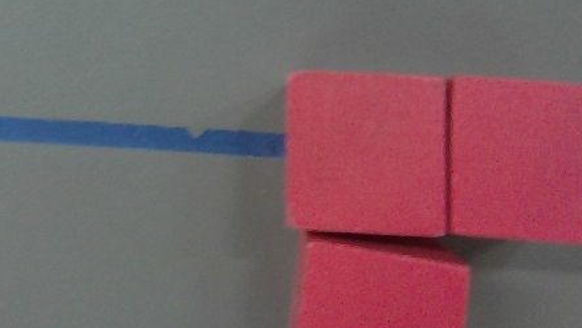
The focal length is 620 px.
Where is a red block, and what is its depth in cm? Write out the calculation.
Location: (533, 141)
Edge pixels: (528, 239), (537, 81)
Size in pixels = √((537 − 528)² + (239 − 81)²) = 158 px
Real size ≈ 4.8 cm
Depth = focal length × real size ÷ size in pixels = 620 × 4.8 ÷ 158 = 18.8 cm
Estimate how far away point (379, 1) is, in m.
0.24
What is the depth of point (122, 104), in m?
0.24
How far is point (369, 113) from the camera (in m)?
0.19
